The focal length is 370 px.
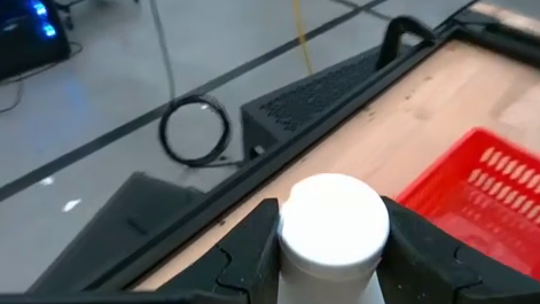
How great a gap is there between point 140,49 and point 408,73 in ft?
6.49

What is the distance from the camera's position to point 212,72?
78.25 inches

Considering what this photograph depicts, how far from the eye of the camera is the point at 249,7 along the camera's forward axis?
256.4cm

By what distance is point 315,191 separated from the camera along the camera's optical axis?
0.09 meters

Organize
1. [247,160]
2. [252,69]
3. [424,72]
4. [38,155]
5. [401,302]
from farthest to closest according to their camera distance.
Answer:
[252,69], [38,155], [247,160], [424,72], [401,302]

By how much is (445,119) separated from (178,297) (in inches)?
17.30

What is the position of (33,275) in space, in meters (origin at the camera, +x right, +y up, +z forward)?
(-0.735, -0.385, 1.191)

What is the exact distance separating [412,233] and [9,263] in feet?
4.83

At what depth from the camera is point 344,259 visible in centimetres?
8.0

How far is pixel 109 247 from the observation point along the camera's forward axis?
70.4 cm

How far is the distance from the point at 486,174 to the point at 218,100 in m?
1.59

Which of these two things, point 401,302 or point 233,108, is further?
point 233,108

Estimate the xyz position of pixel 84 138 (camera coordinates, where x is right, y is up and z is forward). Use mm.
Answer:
(-798, 60, 1631)

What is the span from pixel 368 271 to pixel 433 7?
9.775ft

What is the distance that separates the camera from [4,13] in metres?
1.84

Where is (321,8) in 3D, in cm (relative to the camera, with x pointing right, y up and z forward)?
(36.4, 100.7, 257.0)

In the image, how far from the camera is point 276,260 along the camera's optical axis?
0.09 meters

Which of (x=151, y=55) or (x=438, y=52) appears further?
(x=151, y=55)

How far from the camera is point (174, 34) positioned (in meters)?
2.28

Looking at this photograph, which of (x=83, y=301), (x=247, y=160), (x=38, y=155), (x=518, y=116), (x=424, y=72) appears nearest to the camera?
(x=83, y=301)

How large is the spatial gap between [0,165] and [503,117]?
1.74m

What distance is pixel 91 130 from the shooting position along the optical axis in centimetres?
166.7

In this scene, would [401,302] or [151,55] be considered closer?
[401,302]
